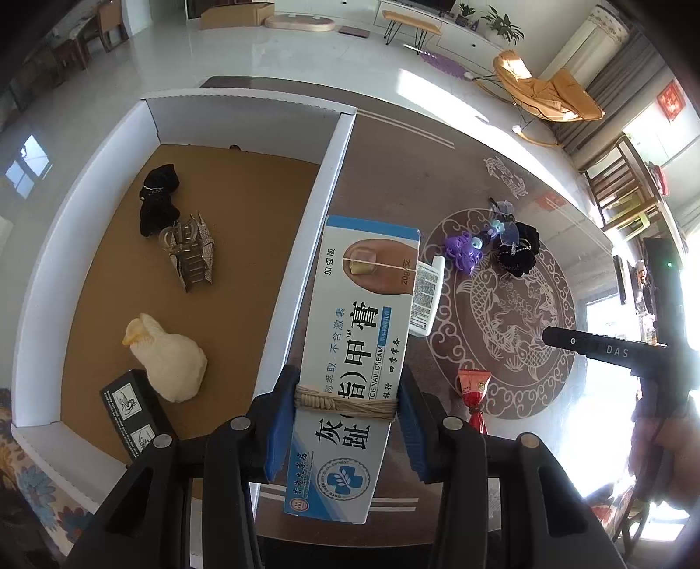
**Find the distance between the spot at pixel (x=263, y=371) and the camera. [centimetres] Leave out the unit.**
17.4

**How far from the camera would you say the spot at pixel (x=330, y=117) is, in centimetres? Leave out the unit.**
25.7

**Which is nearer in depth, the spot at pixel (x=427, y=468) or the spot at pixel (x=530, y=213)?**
spot at pixel (x=427, y=468)

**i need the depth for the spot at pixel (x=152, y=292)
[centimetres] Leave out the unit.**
26.0

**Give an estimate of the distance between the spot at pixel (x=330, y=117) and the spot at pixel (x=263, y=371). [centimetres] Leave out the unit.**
27.6

